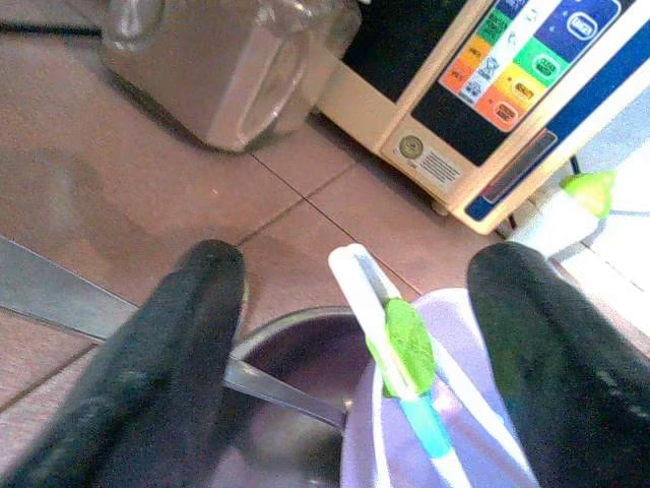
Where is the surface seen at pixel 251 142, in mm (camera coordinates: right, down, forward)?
(-47, -67, 260)

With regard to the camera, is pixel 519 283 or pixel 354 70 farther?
pixel 354 70

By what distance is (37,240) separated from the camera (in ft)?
0.53

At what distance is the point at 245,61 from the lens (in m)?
0.21

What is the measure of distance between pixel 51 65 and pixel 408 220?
267mm

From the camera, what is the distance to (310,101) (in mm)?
288

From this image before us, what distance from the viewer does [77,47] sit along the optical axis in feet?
0.86

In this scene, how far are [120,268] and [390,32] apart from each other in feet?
0.84

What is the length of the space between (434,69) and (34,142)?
0.26 metres

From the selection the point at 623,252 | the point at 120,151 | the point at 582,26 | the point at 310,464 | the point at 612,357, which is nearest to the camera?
the point at 612,357

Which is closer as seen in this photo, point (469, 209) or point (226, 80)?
point (226, 80)

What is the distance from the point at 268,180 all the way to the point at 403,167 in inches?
5.05

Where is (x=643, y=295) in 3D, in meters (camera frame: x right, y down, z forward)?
(0.374, 0.055, 0.477)

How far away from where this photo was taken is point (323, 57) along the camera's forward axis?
25.3cm

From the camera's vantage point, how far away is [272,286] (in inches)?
8.31

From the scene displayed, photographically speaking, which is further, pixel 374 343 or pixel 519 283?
pixel 374 343

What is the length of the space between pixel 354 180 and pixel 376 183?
0.089 ft

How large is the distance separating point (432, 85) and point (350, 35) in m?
0.08

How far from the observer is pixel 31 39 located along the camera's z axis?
245 mm

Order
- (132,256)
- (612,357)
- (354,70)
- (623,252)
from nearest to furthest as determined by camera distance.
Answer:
(612,357), (132,256), (354,70), (623,252)

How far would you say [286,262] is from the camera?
229 millimetres

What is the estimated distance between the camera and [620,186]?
17.22 inches

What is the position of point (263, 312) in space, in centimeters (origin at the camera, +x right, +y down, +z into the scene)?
(-3.0, 3.1, 19.6)
